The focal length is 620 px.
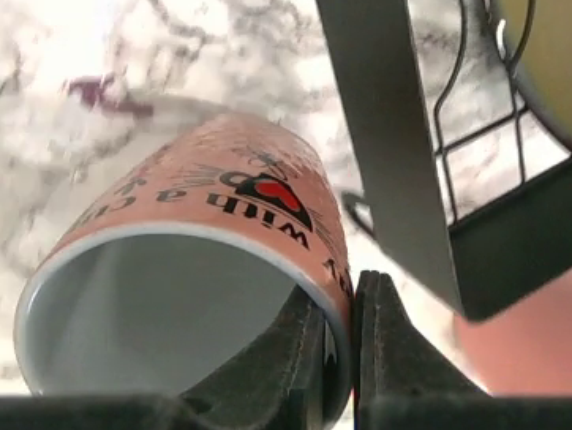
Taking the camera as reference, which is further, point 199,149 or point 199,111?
point 199,111

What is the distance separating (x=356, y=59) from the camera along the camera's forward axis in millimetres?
170

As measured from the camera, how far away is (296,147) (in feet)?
0.608

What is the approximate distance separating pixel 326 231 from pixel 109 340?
5.8 centimetres

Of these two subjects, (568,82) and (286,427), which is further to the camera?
(568,82)

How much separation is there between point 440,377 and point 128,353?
0.310 ft

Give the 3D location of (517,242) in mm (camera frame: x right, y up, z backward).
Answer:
(85, -10, -220)

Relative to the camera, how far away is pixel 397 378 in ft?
0.273

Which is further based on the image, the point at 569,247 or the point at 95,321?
the point at 569,247

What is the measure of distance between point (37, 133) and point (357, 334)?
0.123 metres

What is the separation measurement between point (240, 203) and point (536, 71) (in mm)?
149

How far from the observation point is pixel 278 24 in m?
0.208

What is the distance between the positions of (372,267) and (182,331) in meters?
0.118

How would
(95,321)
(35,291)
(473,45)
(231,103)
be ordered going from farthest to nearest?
(473,45) > (231,103) > (95,321) > (35,291)

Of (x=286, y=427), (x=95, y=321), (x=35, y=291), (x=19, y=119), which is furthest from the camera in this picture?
(x=19, y=119)

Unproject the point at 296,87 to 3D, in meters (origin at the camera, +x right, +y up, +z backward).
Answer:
(0.004, 0.045, -0.219)

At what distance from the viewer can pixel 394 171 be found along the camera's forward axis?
0.590 ft

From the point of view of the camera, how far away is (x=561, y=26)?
0.213 m

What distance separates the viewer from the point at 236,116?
209 mm

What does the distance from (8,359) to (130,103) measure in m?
0.095

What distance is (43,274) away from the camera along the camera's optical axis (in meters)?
0.120

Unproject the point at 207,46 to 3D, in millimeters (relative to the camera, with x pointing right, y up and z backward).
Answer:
(-24, 54, -202)

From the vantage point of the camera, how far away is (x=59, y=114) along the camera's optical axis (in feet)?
0.636
